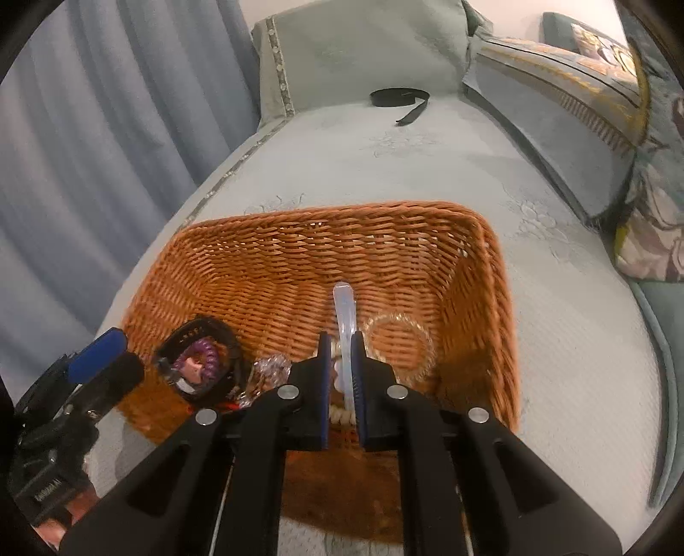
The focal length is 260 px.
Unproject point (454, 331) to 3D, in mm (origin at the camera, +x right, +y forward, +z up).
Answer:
(70, 150, -33)

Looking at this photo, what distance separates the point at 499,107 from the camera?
1.456 ft

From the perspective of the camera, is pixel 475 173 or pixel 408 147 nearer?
pixel 475 173

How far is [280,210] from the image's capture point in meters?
0.339

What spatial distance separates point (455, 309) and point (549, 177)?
339 millimetres

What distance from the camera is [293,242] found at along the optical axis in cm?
21.0

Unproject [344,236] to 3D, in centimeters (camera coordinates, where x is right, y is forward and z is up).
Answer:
(0.3, 19.4, 3.1)

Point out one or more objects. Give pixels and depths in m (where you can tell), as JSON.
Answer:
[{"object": "pale translucent hair clip", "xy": [346, 308], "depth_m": 0.155}, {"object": "hair tie", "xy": [201, 357]}, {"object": "basket", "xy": [491, 273], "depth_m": 0.124}, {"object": "clear beaded bracelet", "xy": [399, 342]}]

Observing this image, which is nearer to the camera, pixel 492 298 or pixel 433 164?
pixel 492 298

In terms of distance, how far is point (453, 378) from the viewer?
5.13 inches

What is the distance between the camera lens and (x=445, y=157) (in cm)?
35.1

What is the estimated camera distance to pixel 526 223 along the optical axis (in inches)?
9.32

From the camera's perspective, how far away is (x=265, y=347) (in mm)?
183

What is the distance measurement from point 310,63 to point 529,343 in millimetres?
987

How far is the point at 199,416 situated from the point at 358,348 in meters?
0.068

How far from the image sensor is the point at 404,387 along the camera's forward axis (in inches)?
3.15

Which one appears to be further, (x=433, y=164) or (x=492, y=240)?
(x=433, y=164)

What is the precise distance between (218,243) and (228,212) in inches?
6.28
